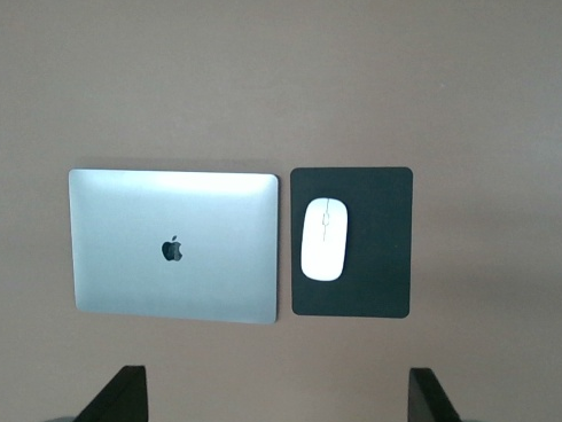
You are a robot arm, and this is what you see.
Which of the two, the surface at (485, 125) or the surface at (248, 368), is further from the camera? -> The surface at (248, 368)
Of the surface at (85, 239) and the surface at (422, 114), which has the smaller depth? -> The surface at (422, 114)
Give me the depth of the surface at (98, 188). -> 0.65 m
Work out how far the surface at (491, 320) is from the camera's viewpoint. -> 0.59 m
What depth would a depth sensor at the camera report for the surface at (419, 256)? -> 0.60 m
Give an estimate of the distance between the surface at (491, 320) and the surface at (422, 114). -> 0.30 m
